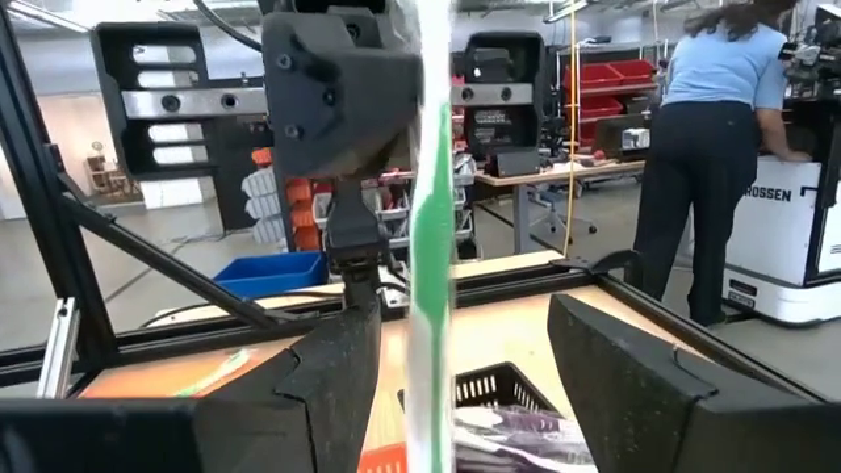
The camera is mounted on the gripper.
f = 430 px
Please report the distance between the lens and the black basket @ <494, 385>. A rough figure will do. approximately 39 cm
Before approaching the orange basket @ <392, 452>, how far must I move horizontally and vertically to be lined up? A rough figure will do. 3 cm to the left / 20 cm down
What forward distance along the approach axis separates the fingertips from the orange basket @ <392, 452>? A rough figure will do. approximately 14 cm
The black basket @ <494, 385>: left or right of the hand? right
Up or down in my own frame, to aim at the black basket @ <494, 385>? down
